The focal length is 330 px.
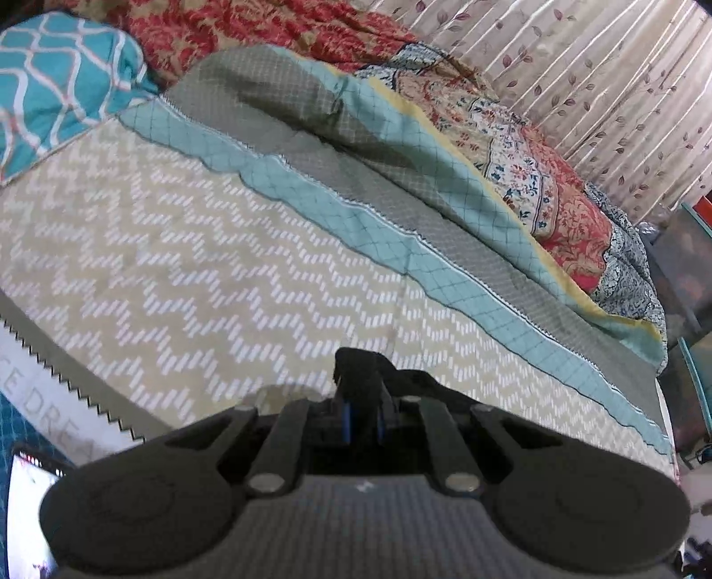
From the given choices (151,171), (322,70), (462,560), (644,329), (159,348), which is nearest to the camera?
(462,560)

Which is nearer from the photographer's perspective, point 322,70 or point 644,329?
point 322,70

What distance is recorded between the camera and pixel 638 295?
68.2cm

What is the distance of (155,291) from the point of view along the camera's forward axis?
0.816ft

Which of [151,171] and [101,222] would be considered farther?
[151,171]

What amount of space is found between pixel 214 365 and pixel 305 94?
17.19 inches

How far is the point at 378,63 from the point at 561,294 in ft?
1.994

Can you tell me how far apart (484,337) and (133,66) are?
0.683m

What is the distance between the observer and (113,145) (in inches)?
11.91

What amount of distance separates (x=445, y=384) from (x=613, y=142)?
131.6 cm

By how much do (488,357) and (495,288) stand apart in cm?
13.8

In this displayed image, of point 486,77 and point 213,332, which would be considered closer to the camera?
point 213,332

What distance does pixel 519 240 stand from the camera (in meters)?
0.521

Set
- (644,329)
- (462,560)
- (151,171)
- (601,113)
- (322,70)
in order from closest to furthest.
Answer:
(462,560)
(151,171)
(322,70)
(644,329)
(601,113)

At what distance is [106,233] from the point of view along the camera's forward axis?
248 millimetres

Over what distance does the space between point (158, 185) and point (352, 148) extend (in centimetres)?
29.9

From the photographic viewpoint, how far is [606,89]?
0.780 metres

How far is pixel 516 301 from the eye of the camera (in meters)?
0.511

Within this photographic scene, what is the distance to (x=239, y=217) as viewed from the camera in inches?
13.51

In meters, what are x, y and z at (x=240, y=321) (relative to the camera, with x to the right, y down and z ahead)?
(-0.106, 0.013, 0.271)

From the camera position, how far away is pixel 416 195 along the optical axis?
508 mm

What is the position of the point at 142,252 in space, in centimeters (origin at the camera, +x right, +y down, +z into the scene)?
(-21.1, -5.1, 26.0)

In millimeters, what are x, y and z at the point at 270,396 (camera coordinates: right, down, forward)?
(-74, 71, 247)
